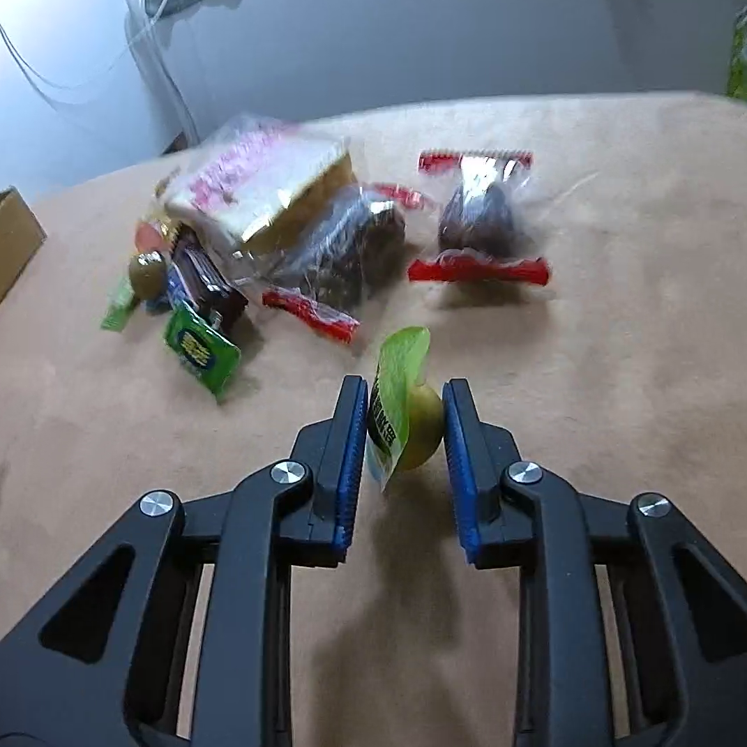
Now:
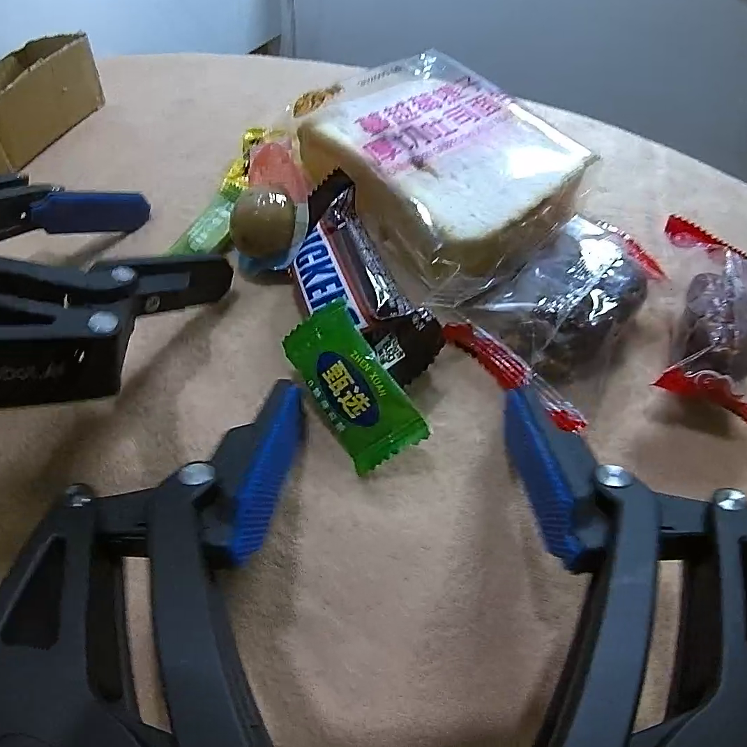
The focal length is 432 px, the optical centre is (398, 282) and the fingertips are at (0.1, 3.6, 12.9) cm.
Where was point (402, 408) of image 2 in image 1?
[226, 348]
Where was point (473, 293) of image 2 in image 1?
[269, 267]
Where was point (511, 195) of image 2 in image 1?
[283, 194]
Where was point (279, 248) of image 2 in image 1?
[162, 287]
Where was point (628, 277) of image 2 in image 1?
[363, 212]
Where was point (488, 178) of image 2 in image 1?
[269, 189]
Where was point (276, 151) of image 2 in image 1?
[145, 227]
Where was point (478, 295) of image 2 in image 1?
[274, 266]
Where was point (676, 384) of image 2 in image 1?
[427, 273]
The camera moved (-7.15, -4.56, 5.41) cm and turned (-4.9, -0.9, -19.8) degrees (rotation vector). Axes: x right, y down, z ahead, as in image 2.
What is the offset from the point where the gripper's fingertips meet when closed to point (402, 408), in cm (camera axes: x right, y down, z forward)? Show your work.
Same point in image 1: (226, 348)
Lens distortion: too large to triangulate
Estimated depth ~ 11.0 cm
Right of the camera = (x - centre x) * depth / focal length = (402 - 398) * 11.0 / 432 = 0.1 cm
Down from the camera = (y - centre y) * depth / focal length = (408 - 282) * 11.0 / 432 = 3.2 cm
Offset = (right, down, depth) - fingertips = (0.1, 3.2, 11.0) - (0.1, 3.6, 12.9) = (0.0, -0.4, -1.9) cm
Would the fingertips close on that exact spot? yes
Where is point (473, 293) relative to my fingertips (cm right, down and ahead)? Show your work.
Same point in image 1: (269, 267)
Lens distortion: small
Without the rotation = (269, 267) rotated by (4.9, 0.9, 19.8) degrees = (294, 189)
Disparity in x = 294 - 473 = -179 px
Pixels from centre = 294 - 398 = -104 px
Depth = (focal length * move right - pixels from centre * move ahead) / disparity = (432 * (-7.15) - (-104) * 5.41) / (-179) = (-3088.8 - (-562.64)) / (-179) = -2526.16 / (-179) = 14.1 cm
Right of the camera = (x - centre x) * depth / focal length = (473 - 398) * 14.1 / 432 = 2.4 cm
Down from the camera = (y - centre y) * depth / focal length = (293 - 282) * 14.1 / 432 = 0.4 cm
Offset = (right, down, depth) - fingertips = (2.4, 0.4, 14.1) - (0.1, 3.6, 12.9) = (2.3, -3.2, 1.2) cm
Would the fingertips close on that exact spot? no
